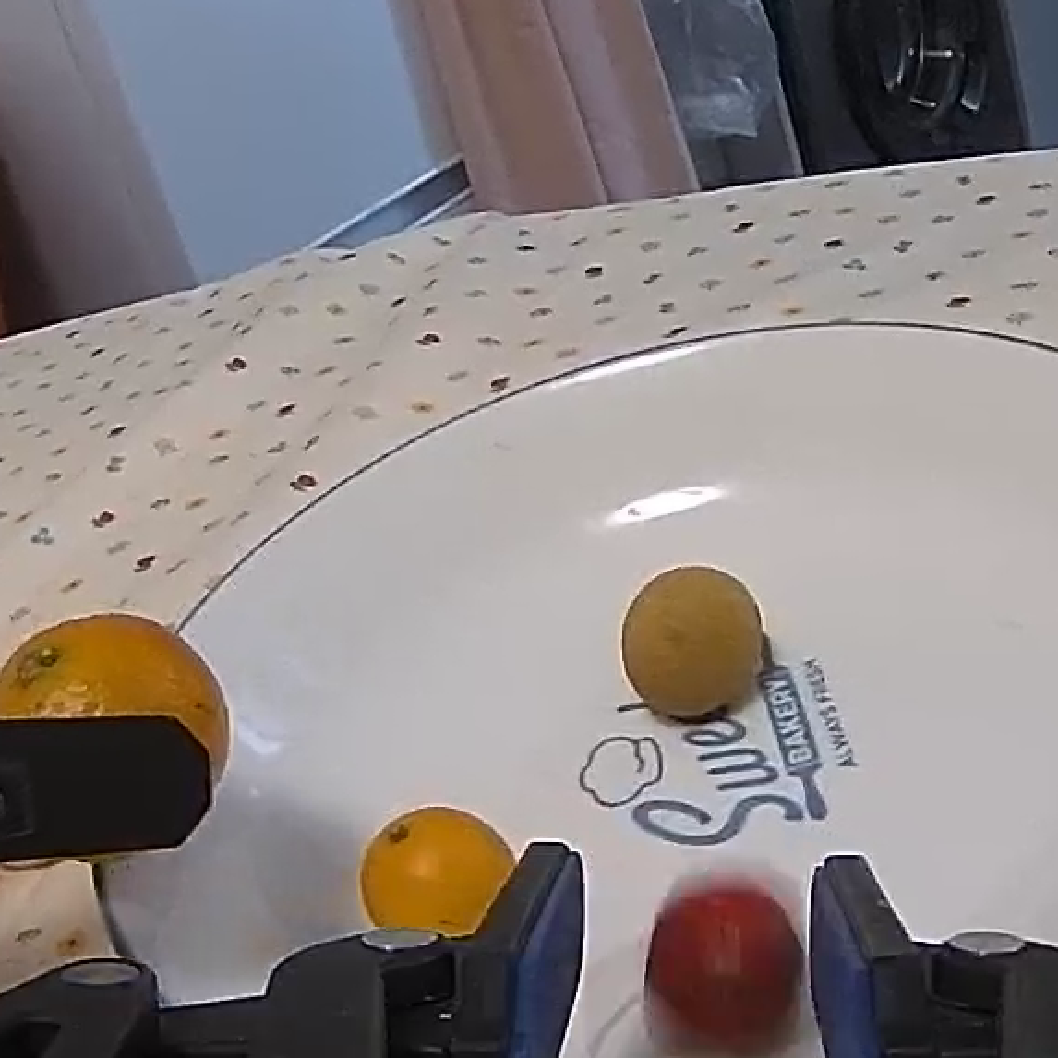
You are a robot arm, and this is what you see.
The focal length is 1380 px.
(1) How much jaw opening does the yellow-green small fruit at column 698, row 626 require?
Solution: 2.6cm.
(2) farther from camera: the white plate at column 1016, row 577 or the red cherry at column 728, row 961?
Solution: The white plate.
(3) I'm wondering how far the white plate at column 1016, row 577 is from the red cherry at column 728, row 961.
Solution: 11.8cm.
